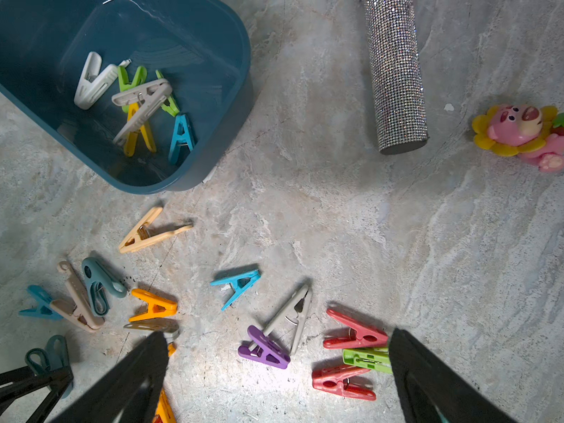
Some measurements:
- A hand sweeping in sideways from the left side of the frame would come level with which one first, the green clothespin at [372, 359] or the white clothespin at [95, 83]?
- the white clothespin
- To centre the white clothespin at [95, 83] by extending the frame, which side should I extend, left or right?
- left
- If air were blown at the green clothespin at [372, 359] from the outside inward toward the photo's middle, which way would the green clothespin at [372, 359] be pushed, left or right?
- left
